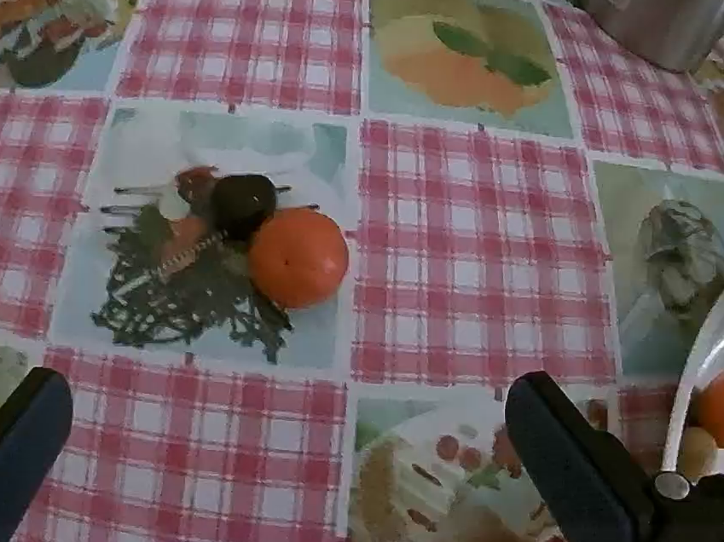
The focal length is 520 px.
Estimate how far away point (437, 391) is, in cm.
19.1
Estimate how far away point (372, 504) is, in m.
0.172
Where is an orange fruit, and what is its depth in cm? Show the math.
Pixel: (297, 258)
Edges: (275, 303), (320, 213)
Apparent span = √((320 - 275)² + (303 - 213)²) = 101 px
Physical span ≈ 3.7 cm
Distance from the camera = focal length × physical span / apparent span = 520 × 3.7 / 101 = 19.0 cm
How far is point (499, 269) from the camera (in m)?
0.214
